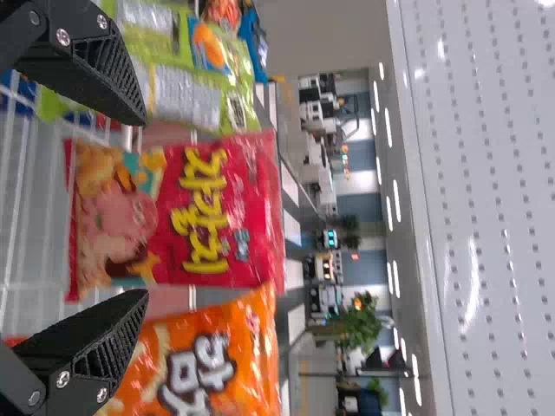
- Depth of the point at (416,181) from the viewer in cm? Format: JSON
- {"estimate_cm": 36.0}
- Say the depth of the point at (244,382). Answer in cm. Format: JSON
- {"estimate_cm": 31.4}
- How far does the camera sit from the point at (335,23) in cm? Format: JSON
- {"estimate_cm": 198.8}
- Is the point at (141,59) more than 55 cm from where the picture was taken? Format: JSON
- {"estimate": false}
